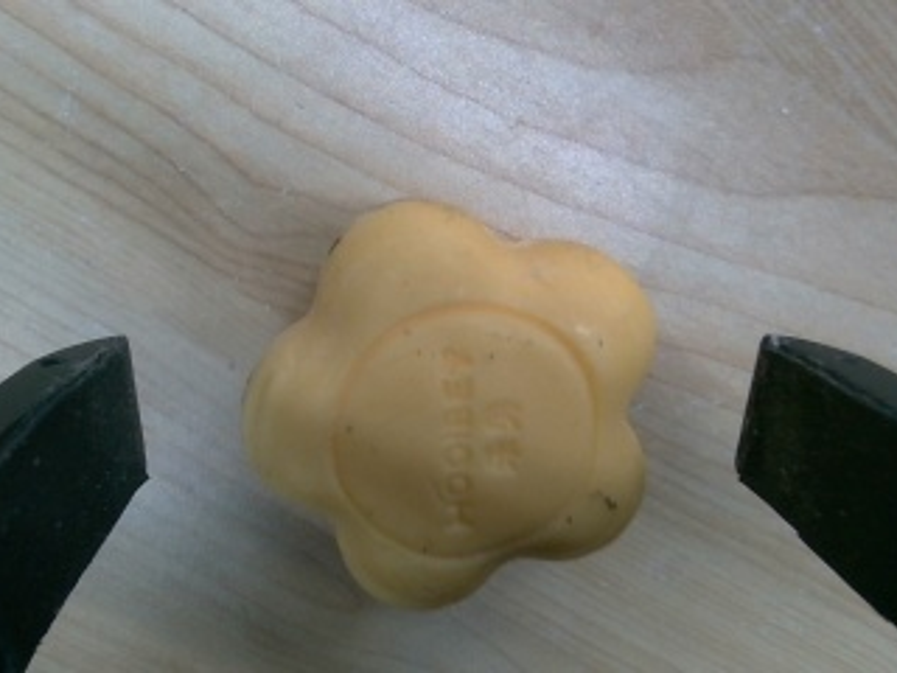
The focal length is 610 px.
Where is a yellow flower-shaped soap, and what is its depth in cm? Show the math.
Location: (441, 391)
Endpoints: (261, 361), (642, 467)
Span in pixels = sqrt((642 - 261)^2 + (467 - 361)^2) = 395 px
True span ≈ 6.0 cm
Distance = focal length * true span / span in pixels = 610 * 6.0 / 395 = 9.3 cm
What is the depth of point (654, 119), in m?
0.113
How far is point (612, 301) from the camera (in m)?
0.089
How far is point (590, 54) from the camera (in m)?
0.110
